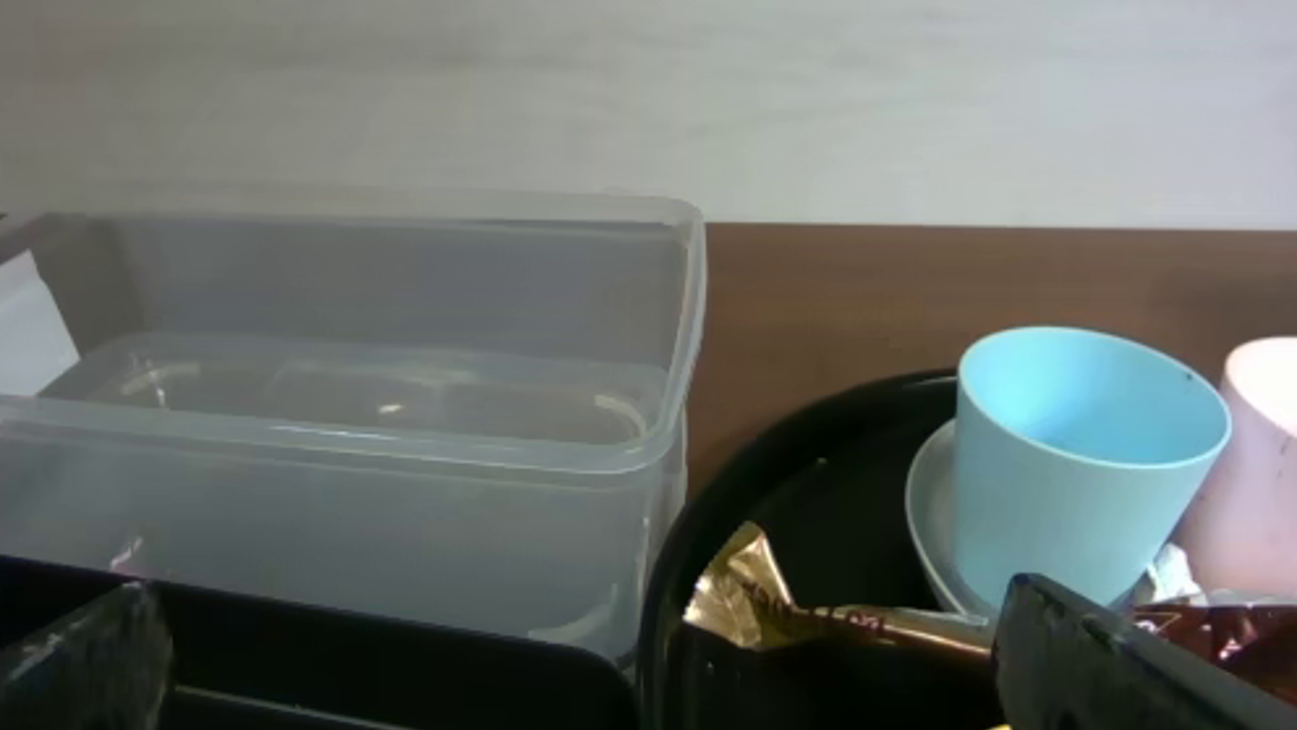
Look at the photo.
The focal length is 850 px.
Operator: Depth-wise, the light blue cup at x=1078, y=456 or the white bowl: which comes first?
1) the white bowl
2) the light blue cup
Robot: 2)
